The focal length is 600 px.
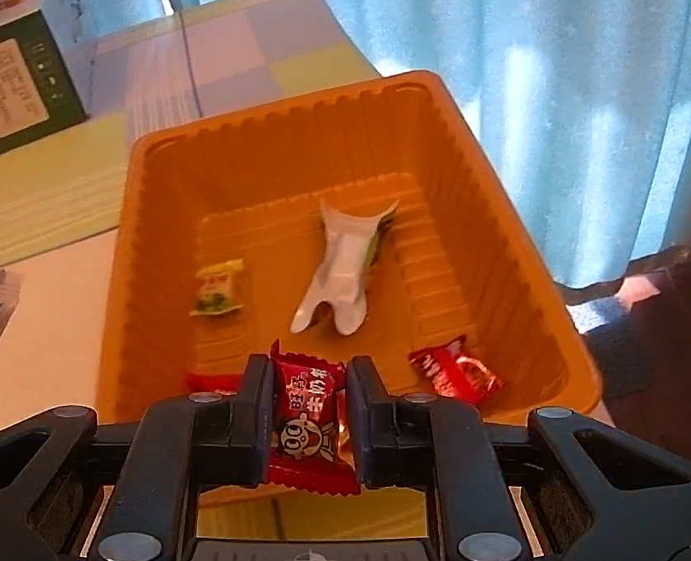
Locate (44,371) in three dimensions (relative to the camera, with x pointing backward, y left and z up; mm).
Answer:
(-364, 193, -62)

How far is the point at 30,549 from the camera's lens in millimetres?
55

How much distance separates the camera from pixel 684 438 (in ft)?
3.325

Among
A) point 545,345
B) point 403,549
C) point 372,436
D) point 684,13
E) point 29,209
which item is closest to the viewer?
point 403,549

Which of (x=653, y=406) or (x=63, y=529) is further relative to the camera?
(x=653, y=406)

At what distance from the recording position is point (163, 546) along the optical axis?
5.9 cm

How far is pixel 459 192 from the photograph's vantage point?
1.150ft

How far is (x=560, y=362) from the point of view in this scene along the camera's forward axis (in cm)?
24.6

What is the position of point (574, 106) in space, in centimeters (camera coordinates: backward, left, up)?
(-90.7, -36.8, 26.9)

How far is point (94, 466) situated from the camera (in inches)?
3.33

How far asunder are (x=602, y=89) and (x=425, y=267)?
0.660m

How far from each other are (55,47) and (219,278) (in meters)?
0.313

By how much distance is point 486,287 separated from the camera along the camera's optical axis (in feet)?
1.057

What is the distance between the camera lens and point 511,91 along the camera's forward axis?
0.935 metres

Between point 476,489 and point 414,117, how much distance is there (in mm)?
366

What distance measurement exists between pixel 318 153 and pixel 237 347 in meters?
0.150

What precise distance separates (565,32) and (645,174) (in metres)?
0.301

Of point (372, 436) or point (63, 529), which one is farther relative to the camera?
point (372, 436)

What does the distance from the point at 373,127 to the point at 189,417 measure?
13.82 inches

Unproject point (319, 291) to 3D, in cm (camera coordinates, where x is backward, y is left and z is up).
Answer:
(-33.9, 1.4, -0.6)

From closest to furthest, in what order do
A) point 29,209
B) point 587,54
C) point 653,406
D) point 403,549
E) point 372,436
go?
point 403,549, point 372,436, point 29,209, point 587,54, point 653,406

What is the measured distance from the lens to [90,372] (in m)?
0.360

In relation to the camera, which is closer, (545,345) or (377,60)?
(545,345)
